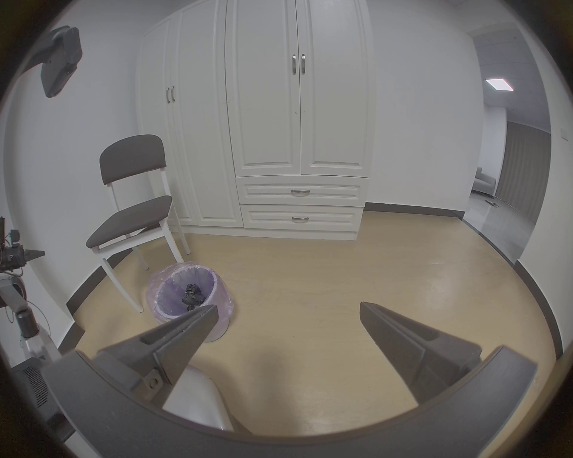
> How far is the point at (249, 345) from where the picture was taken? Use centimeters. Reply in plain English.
The camera is separated from the point at (249, 345) by 49.3 centimeters.
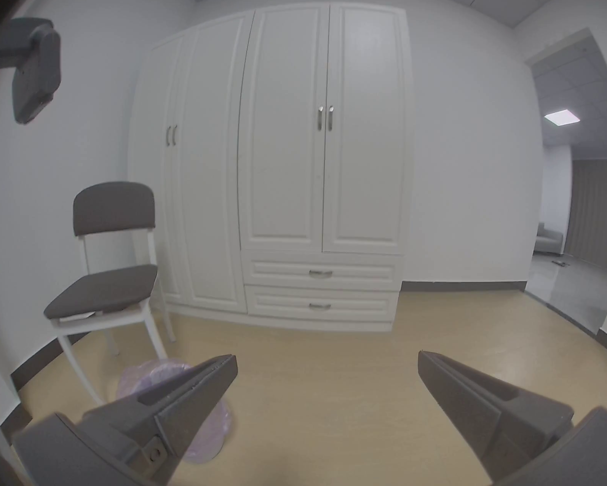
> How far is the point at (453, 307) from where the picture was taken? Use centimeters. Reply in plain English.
The camera is separated from the point at (453, 307) by 114.1 centimeters.
